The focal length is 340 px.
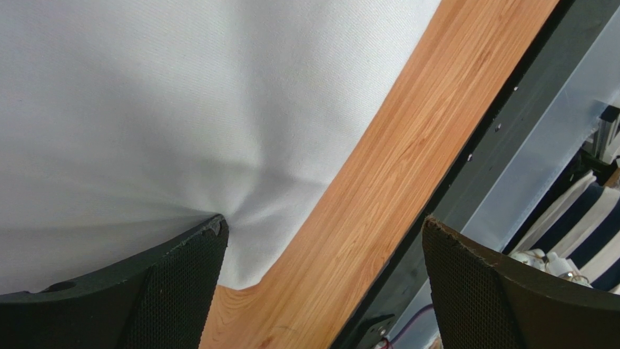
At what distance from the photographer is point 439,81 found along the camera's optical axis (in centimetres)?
21.1

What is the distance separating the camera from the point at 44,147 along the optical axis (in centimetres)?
9.1

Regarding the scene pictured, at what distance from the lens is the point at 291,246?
20.4cm

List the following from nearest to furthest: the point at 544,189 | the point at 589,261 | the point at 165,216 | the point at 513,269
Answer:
the point at 513,269 < the point at 165,216 < the point at 544,189 < the point at 589,261

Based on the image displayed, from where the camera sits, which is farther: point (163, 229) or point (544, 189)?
point (544, 189)

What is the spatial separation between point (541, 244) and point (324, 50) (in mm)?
1065

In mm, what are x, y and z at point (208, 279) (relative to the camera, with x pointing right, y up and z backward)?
(-39, -40, -131)

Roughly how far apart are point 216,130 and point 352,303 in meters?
0.26

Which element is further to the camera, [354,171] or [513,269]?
[354,171]

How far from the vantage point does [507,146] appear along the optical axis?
362mm

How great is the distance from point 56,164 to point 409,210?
0.827 ft

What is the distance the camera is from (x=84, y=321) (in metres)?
0.06

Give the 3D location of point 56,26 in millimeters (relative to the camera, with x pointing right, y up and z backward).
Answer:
(-57, 33, -79)

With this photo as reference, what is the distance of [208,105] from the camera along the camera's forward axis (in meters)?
0.11

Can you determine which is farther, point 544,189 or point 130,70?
point 544,189

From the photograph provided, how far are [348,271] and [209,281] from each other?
16.6cm

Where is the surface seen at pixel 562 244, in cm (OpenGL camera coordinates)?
(69.8, -19.5, -90.5)

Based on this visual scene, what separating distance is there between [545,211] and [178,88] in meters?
1.12

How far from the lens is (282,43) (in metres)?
0.12

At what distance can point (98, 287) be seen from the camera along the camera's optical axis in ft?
0.25

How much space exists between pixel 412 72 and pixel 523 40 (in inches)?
5.39

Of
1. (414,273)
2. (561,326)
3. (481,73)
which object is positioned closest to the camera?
(561,326)

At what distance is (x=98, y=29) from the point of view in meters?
0.08
